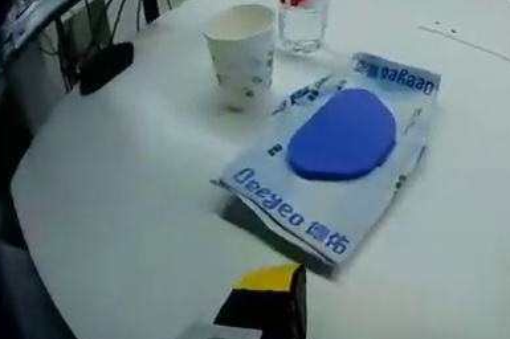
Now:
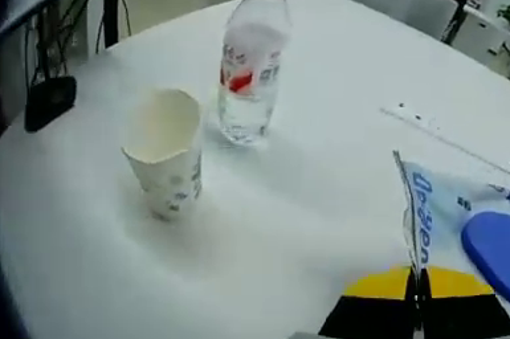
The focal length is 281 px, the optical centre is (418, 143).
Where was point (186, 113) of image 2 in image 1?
[257, 20]
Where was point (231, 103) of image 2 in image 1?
[291, 19]
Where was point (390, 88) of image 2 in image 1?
[424, 12]
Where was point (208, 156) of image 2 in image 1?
[272, 67]
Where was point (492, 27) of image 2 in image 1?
out of view
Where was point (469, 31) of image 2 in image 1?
out of view
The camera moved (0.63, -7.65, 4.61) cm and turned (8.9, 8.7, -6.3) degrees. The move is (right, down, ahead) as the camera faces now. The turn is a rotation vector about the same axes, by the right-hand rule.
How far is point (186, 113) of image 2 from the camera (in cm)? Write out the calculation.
Match in image 1: (257, 20)
Lens distortion: too large to triangulate
Depth ≈ 15.6 cm
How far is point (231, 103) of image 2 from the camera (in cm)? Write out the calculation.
Match in image 1: (291, 19)
Lens distortion: too large to triangulate
Depth ≈ 21.0 cm
